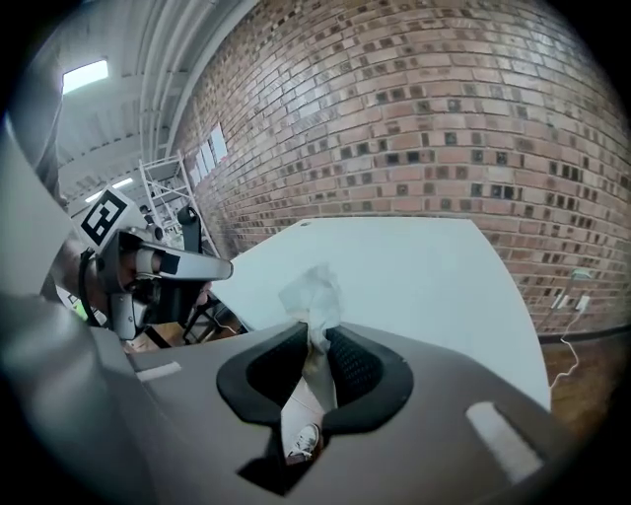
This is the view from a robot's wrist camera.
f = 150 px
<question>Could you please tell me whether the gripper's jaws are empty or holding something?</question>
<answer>The jaws are holding a crumpled, translucent whitish item.</answer>
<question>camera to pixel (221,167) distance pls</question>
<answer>1.098 metres</answer>
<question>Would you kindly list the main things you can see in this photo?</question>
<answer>Brick wall, white table, black gripper jaws, crumpled translucent item, robot arm, black-and-white marker, ceiling lights, white cable</answer>
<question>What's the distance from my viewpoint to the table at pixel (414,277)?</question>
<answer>0.265 metres</answer>
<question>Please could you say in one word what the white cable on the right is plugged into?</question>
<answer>Outlet</answer>
